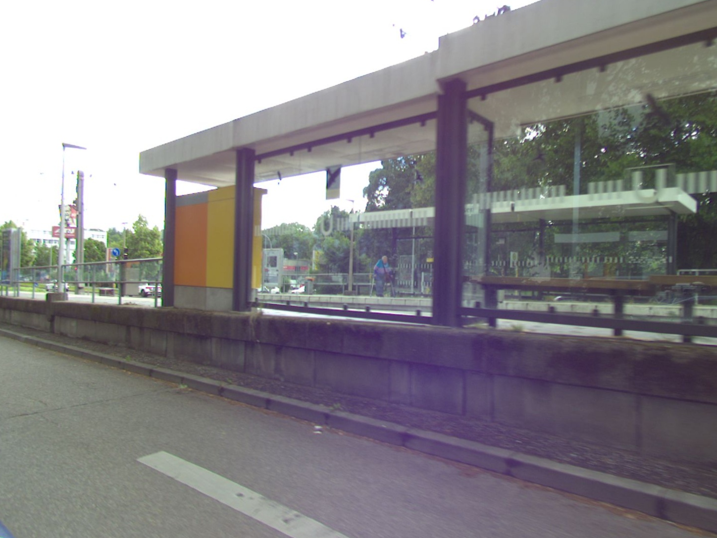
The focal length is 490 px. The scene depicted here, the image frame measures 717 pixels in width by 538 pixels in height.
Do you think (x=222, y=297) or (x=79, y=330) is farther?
(x=79, y=330)

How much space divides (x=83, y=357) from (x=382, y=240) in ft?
99.6

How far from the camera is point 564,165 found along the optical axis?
24564mm

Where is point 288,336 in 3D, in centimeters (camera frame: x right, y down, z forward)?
(-86, 81, 611)

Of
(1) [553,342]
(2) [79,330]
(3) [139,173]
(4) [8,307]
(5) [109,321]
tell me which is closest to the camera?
(1) [553,342]

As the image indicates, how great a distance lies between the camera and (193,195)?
27.5 ft

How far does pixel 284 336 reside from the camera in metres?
6.19

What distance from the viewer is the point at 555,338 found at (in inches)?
154

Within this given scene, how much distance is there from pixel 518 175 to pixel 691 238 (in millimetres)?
8943

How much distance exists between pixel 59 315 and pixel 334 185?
31.4 feet

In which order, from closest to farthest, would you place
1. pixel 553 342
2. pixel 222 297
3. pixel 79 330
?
1. pixel 553 342
2. pixel 222 297
3. pixel 79 330

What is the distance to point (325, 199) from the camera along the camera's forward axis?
6107mm

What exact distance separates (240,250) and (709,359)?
585cm

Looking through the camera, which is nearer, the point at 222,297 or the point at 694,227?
the point at 222,297

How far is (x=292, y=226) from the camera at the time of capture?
21.5ft

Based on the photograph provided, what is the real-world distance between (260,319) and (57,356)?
633cm

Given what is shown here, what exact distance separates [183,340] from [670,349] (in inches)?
274

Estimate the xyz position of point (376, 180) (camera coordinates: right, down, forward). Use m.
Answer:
(1.48, -6.98, 39.88)

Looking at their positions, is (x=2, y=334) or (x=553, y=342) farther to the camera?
(x=2, y=334)

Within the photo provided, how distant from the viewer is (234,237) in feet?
24.1

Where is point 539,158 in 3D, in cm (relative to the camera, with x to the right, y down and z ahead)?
(161, -95, 434)

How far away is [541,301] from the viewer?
14.9 metres

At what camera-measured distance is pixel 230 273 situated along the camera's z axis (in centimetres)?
761
